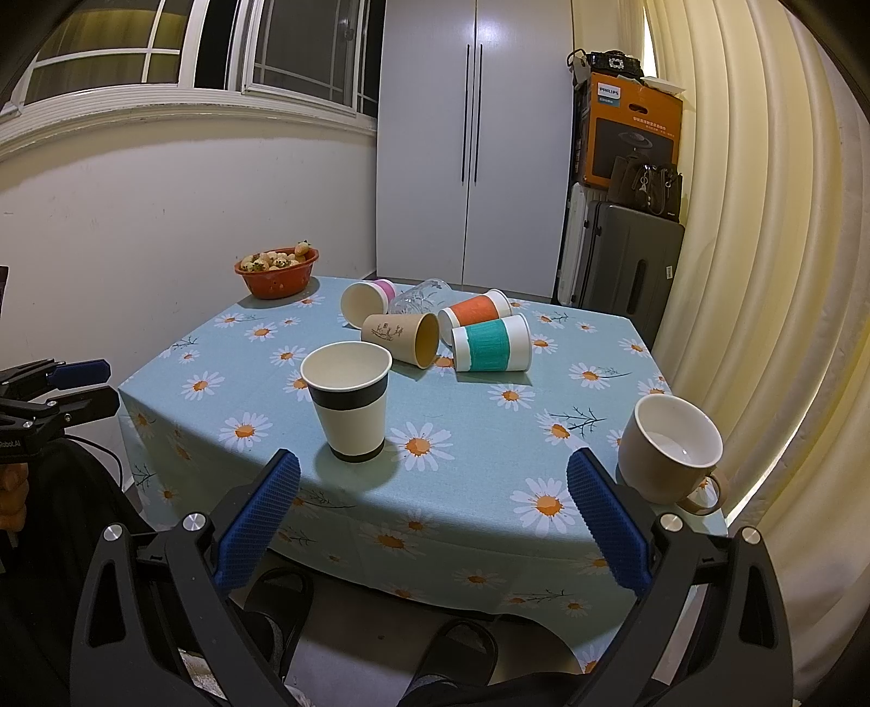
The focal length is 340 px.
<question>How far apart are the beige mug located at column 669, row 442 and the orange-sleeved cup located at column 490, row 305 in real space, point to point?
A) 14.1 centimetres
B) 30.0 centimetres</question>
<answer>B)</answer>
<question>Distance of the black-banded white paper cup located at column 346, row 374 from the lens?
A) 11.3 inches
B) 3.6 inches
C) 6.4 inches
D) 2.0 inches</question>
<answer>A)</answer>
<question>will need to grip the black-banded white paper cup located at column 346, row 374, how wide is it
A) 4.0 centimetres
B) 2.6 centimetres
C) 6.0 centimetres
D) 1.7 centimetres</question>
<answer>C)</answer>
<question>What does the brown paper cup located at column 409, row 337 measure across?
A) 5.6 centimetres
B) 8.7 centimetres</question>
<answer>A)</answer>
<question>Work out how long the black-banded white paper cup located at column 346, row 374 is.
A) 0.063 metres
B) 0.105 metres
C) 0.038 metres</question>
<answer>B)</answer>
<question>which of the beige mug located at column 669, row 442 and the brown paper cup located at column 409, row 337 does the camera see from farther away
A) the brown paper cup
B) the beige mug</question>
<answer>A)</answer>
